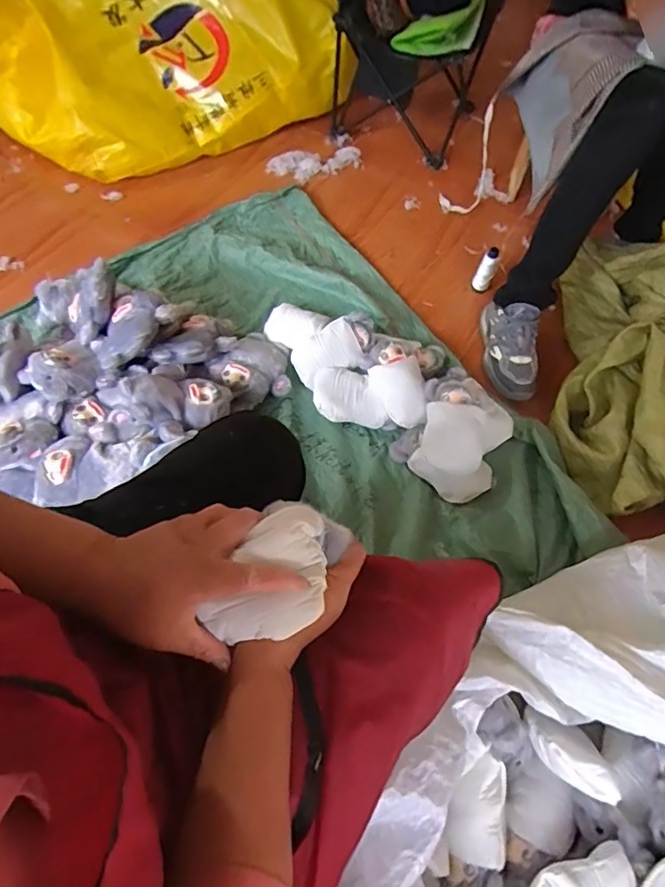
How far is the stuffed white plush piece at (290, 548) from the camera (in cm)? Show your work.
Endpoints: (316, 509), (229, 646)
Physical size: about 12.4 cm
Size in pixels = sqrt((316 - 229)^2 + (646 - 509)^2) = 162 px
Focal length: about 520 px
Depth = focal length * physical size / size in pixels = 520 * 12.4 / 162 = 39.8 cm
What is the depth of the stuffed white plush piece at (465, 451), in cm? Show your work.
Endpoints: (495, 403), (458, 504)
Physical size: about 20.7 cm
Size in pixels = sqrt((495 - 458)^2 + (504 - 403)^2) = 108 px
Depth = focal length * physical size / size in pixels = 520 * 20.7 / 108 = 99.7 cm
